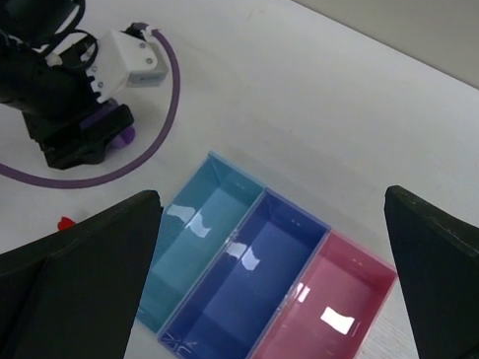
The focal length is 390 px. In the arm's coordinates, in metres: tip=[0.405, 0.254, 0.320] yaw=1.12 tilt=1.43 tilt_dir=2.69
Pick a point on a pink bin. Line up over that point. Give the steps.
Pink bin: at (315, 335)
Spot straight below the gripper: (282, 303)
Offset right in the picture ≈ 0.033 m
Offset up in the picture ≈ -0.020 m
Picture right, in the arm's axes = (cos(yaw), sin(yaw)) = (cos(1.12), sin(1.12)) = (0.436, 0.900)
Picture up, in the arm's axes = (-sin(yaw), cos(yaw)) = (-0.900, 0.436)
Move = offset right × picture right + offset up × picture up = 0.033 × (0.436, 0.900) + (-0.020) × (-0.900, 0.436) = (0.032, 0.021) m
Goal = tip + move = (0.405, 0.254) + (0.032, 0.021) = (0.437, 0.275) m
Distance to move = √(0.032² + 0.021²) = 0.038 m
Lined up to begin with (within 0.02 m)? 0.038 ≥ 0.02, so no
